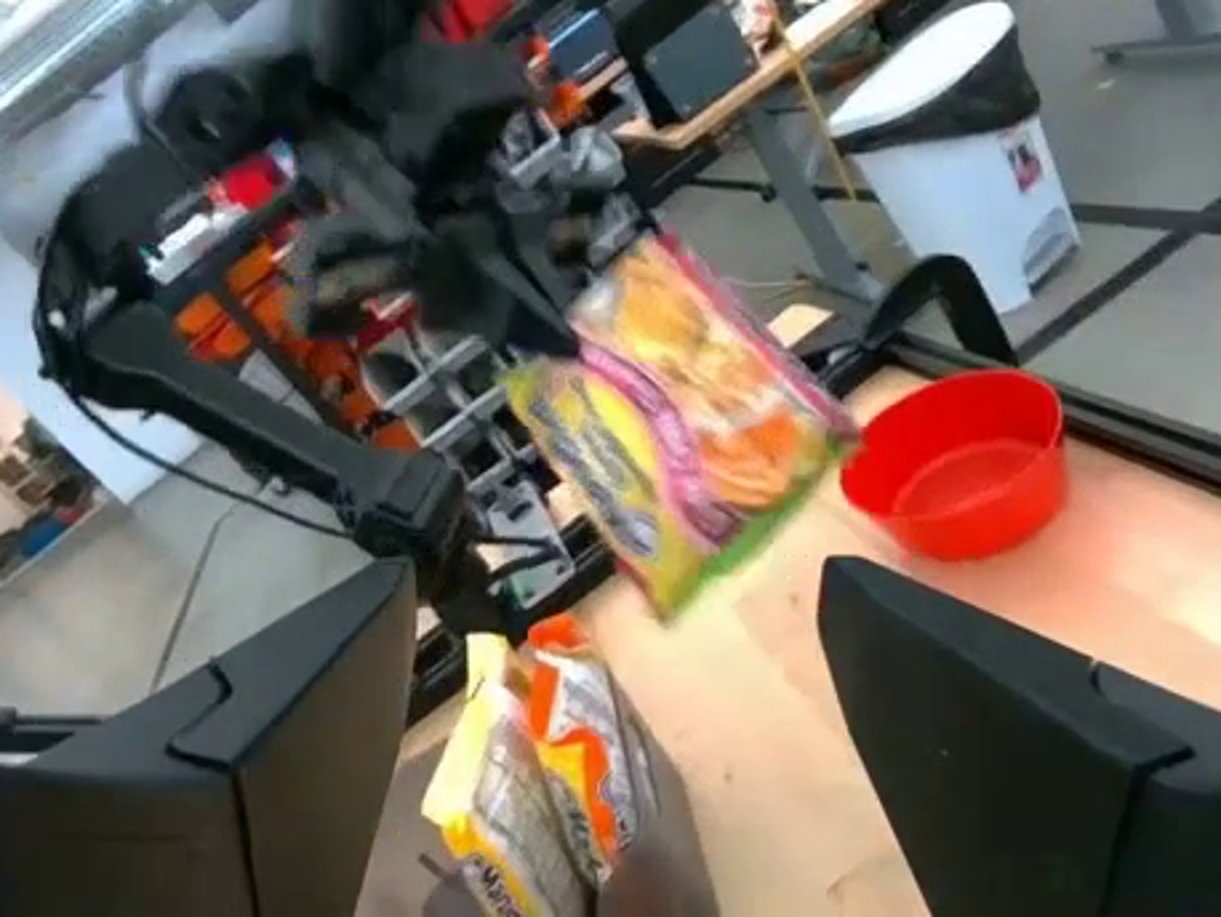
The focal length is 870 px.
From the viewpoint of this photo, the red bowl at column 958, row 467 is 51.1 centimeters away.
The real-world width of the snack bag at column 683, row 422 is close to 11.7 centimeters.
